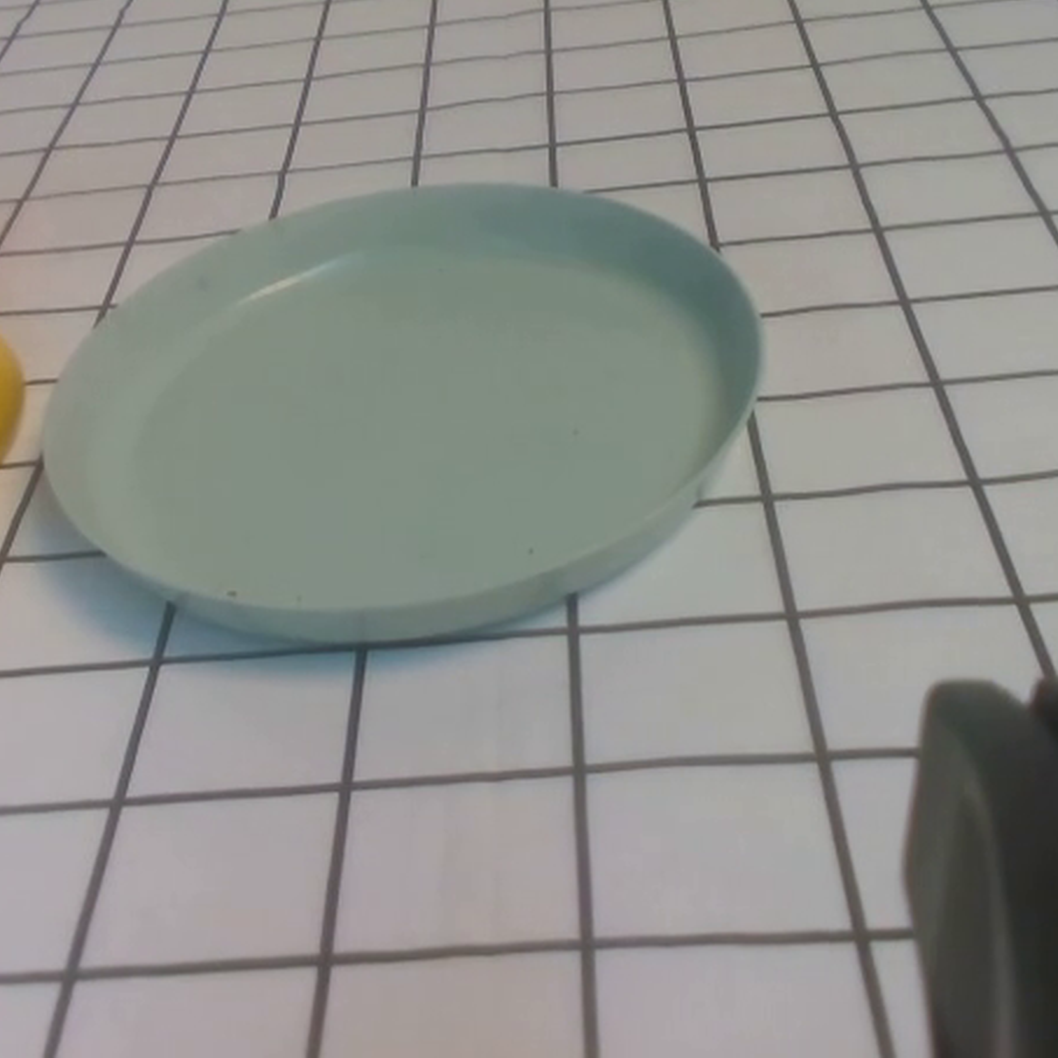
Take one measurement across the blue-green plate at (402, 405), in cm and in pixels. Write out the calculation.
True size ≈ 18.7 cm
Edge pixels: (48, 479), (763, 350)
Size in pixels = √((763 - 48)² + (479 - 350)²) = 727 px
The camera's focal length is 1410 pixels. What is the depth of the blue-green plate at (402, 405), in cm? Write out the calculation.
Distance from the camera = focal length × true size / size in pixels = 1410 × 18.7 / 727 = 36.3 cm
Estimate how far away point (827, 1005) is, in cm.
24.5
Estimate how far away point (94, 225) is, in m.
0.50
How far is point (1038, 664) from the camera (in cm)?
29.6
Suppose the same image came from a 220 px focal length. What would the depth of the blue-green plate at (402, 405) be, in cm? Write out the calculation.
Distance from the camera = focal length × true size / size in pixels = 220 × 18.7 / 727 = 5.7 cm
